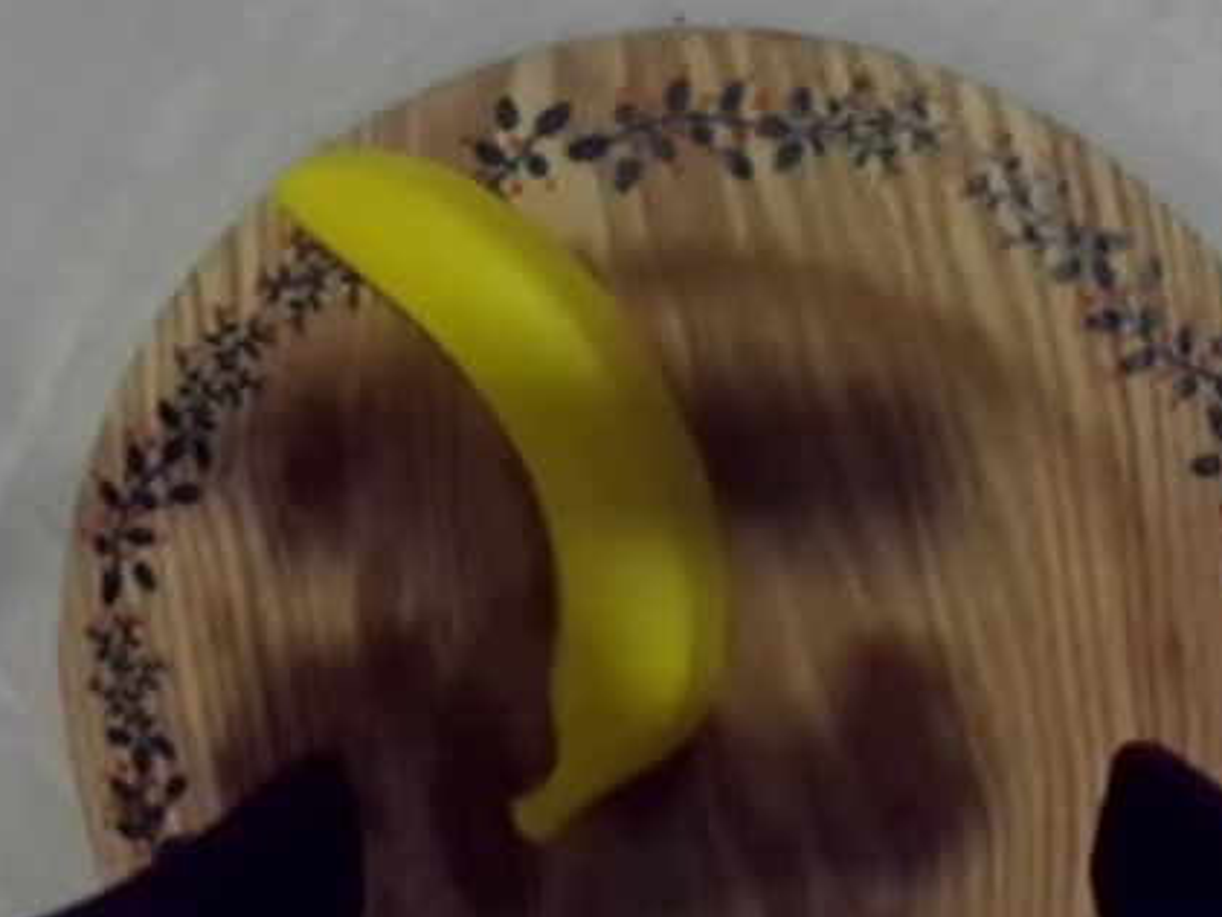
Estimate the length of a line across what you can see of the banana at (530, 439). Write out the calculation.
True size ≈ 14.1 cm
Endpoints: (423, 160), (654, 762)
Size in pixels = √((654 - 423)² + (762 - 160)²) = 645 px
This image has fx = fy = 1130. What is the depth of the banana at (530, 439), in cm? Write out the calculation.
Distance from the camera = focal length · true size / size in pixels = 1130 · 14.1 / 645 = 24.7 cm
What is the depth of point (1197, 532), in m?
0.24
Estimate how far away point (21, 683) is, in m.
0.27
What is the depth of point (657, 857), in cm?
25.5
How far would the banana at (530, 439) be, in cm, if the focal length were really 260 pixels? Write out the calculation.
Distance from the camera = focal length · true size / size in pixels = 260 · 14.1 / 645 = 5.7 cm
